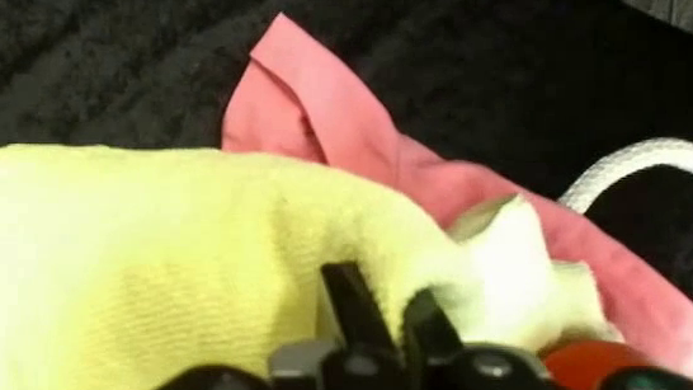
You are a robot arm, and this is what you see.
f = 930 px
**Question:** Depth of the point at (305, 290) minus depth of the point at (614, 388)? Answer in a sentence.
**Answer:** The point at (305, 290) is more remote from the camera than the point at (614, 388) by 4.0 centimetres.

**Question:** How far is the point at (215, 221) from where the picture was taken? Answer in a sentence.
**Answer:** Seen from the camera, the point at (215, 221) lies at a depth of 17.4 centimetres.

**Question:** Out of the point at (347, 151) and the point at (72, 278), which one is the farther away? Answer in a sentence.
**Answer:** Of the point at (347, 151) and the point at (72, 278), the camera is farther from the point at (347, 151).

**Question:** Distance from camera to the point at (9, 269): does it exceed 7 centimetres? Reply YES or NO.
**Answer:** YES.

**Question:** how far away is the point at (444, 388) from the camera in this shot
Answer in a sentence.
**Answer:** From the viewpoint of this photo, the point at (444, 388) is 13.5 centimetres away.

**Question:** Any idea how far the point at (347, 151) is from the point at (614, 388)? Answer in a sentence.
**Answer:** Taking depth into account, the point at (347, 151) and the point at (614, 388) are 33.1 centimetres apart.

